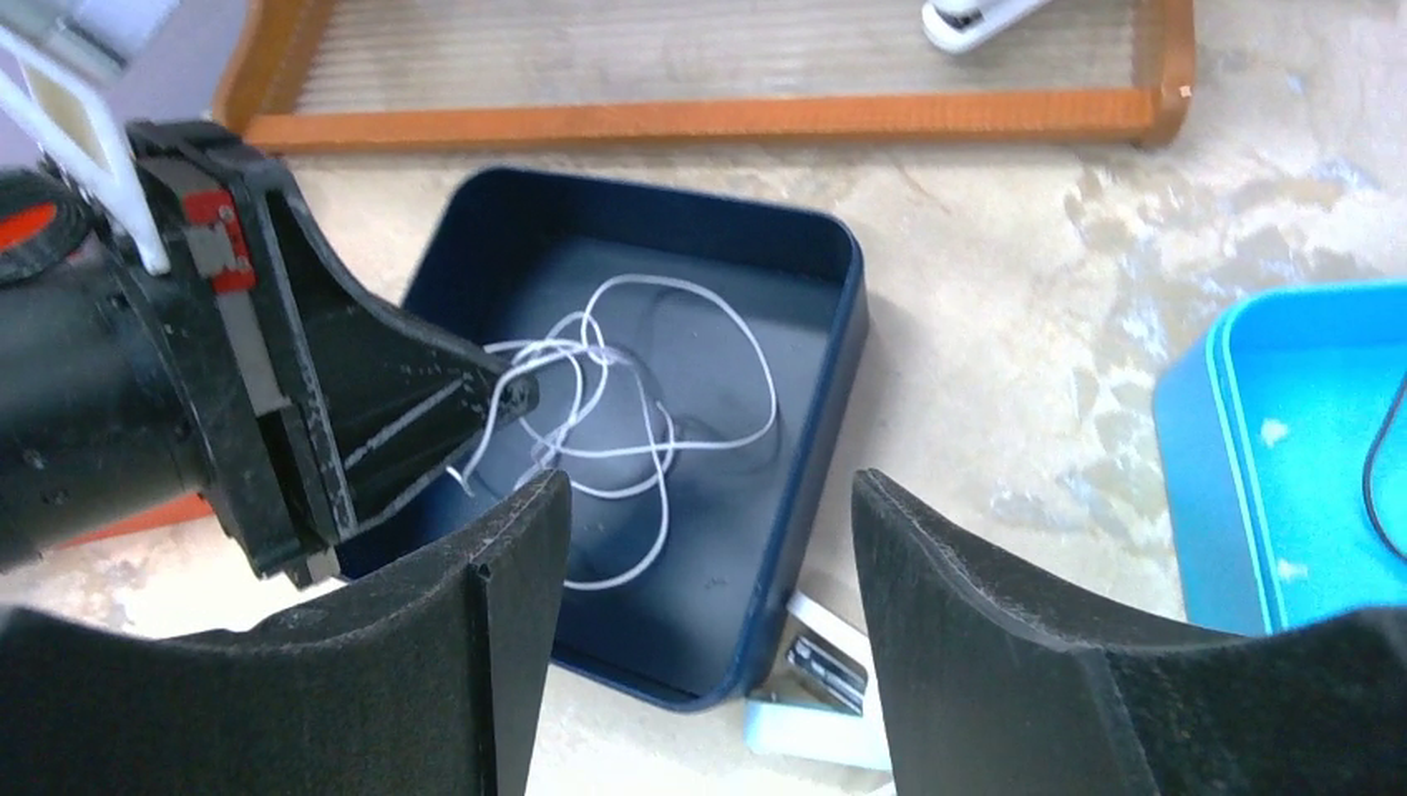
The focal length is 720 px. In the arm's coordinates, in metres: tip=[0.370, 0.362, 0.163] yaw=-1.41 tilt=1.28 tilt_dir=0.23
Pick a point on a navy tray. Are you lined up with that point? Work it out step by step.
Navy tray: at (671, 637)
Spot straight below the gripper: (780, 560)
Gap right in the picture ≈ -0.054 m
Gap up in the picture ≈ -0.020 m
Picture right, in the arm's axes = (cos(yaw), sin(yaw)) = (cos(-1.41), sin(-1.41)) = (0.160, -0.987)
Picture up, in the arm's axes = (-sin(yaw), cos(yaw)) = (0.987, 0.160)
Move = gap right × picture right + gap up × picture up = -0.054 × (0.160, -0.987) + (-0.020) × (0.987, 0.160) = (-0.028, 0.050) m
Target = tip + move = (0.370, 0.362) + (-0.028, 0.050) = (0.342, 0.412) m
Distance to move = √((-0.028)² + 0.050²) = 0.057 m
Lined up (within 0.02 m)? 0.057 ≥ 0.02, so no
